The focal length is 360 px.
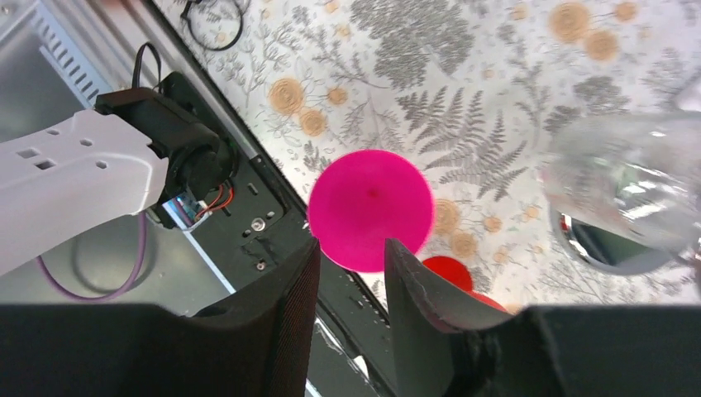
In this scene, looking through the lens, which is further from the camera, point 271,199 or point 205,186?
point 271,199

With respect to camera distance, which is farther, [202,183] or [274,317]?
[202,183]

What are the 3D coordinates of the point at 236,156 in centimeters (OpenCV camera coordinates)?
(-13.0, -5.1, 39.3)

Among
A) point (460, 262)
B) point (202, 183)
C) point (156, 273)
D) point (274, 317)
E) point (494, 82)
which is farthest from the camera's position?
point (156, 273)

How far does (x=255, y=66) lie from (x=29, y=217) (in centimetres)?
27.0

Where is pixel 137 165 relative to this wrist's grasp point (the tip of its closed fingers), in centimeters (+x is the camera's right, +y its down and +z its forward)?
(-14.3, -4.3, 8.6)

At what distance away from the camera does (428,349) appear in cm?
6.3

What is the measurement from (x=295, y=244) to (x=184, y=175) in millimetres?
166

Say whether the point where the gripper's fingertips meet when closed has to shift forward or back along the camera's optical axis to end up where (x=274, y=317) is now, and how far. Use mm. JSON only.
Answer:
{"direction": "back", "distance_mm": 77}

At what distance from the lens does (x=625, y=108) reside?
37.0 centimetres

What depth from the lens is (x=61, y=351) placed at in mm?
31

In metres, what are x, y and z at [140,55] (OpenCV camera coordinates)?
(-0.235, -0.163, 0.390)

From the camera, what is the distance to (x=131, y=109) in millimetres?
266

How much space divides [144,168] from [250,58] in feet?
0.675

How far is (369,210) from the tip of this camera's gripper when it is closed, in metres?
0.092

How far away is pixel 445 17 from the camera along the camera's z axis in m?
0.372

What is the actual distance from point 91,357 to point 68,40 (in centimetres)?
51.7

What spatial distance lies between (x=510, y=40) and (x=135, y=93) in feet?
1.169

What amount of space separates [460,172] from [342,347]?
0.804 feet

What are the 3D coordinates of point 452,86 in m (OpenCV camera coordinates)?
(0.105, -0.124, 0.380)

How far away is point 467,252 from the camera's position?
40.1cm

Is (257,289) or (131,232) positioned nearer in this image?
(257,289)

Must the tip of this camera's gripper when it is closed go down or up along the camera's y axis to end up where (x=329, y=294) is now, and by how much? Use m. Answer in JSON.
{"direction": "down", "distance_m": 0.088}

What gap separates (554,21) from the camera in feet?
1.197

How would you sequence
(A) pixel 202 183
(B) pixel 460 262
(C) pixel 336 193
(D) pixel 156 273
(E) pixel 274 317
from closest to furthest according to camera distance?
(E) pixel 274 317
(C) pixel 336 193
(A) pixel 202 183
(B) pixel 460 262
(D) pixel 156 273

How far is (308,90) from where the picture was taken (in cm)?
39.1

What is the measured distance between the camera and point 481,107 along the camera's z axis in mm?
380
